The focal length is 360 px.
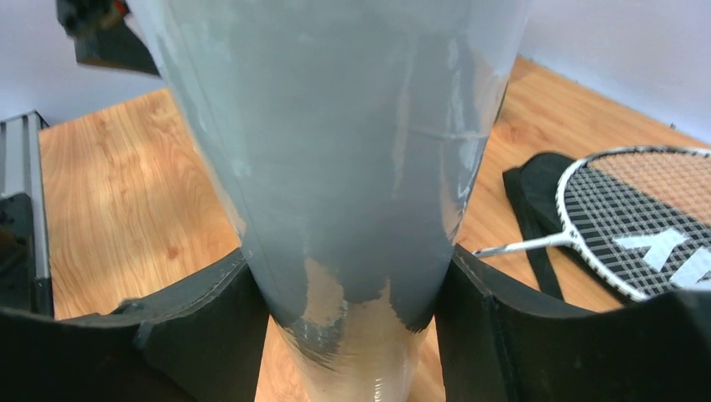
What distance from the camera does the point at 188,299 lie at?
0.082 m

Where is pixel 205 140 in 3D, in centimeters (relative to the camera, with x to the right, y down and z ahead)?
(-2.6, -1.1, 6.5)

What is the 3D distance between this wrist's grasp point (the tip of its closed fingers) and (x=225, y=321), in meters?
0.064

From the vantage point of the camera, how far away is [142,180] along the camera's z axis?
17.95 inches

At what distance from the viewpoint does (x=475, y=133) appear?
6.6cm

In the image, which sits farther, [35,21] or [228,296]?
[35,21]

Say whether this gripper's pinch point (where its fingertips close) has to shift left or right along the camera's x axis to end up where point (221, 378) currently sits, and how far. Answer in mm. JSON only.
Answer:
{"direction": "left", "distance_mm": 27}

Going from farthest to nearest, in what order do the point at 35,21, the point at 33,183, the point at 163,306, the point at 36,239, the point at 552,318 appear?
1. the point at 35,21
2. the point at 33,183
3. the point at 36,239
4. the point at 163,306
5. the point at 552,318

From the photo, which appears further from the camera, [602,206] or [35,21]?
[35,21]

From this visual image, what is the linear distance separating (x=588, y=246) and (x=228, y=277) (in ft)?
1.143

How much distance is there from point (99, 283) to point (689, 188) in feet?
2.036

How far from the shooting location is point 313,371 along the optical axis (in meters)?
0.131

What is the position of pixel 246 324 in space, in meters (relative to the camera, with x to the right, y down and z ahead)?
(-0.032, 0.038, 0.109)

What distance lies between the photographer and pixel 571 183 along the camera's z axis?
37.7 centimetres

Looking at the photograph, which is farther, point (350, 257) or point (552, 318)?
point (350, 257)

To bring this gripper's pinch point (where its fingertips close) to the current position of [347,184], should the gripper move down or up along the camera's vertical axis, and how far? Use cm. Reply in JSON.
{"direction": "up", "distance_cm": 2.0}

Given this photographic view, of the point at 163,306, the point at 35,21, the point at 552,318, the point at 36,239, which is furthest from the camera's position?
the point at 35,21

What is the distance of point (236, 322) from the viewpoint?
100mm

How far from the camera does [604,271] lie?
1.016 feet

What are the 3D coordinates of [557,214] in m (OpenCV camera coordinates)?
(0.205, 0.016, 0.355)

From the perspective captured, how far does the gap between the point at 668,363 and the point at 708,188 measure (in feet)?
1.578

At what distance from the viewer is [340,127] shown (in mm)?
55

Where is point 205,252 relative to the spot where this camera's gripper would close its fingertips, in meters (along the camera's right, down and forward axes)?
(-0.148, 0.038, 0.228)

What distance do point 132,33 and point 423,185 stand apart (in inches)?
15.02

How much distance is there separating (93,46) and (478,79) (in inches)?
14.95

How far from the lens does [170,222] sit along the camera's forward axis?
407 mm

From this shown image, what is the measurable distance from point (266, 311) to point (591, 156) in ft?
1.349
